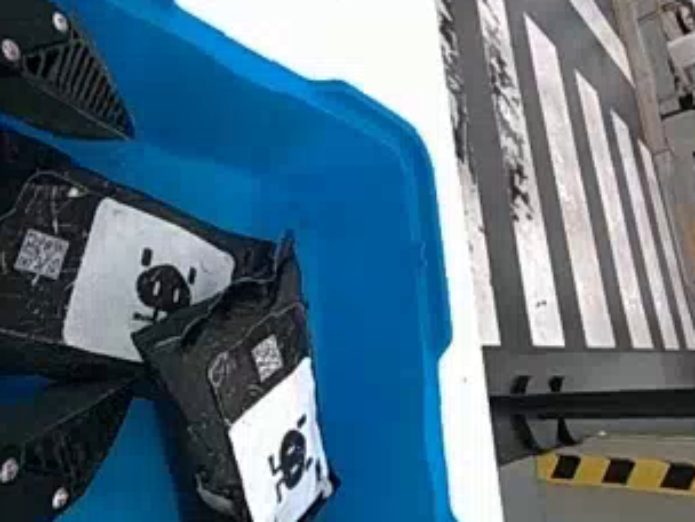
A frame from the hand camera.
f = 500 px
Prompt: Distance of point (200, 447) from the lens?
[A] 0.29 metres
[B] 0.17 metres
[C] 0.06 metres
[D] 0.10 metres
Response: B

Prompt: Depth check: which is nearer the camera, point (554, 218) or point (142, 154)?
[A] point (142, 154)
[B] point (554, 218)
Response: A

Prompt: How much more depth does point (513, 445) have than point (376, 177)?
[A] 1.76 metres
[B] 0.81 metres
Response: A

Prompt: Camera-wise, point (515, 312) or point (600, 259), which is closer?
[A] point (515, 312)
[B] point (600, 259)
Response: A

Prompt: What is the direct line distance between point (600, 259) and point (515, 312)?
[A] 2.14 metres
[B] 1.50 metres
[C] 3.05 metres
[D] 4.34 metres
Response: B

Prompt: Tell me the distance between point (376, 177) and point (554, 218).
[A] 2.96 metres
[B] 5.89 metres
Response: A

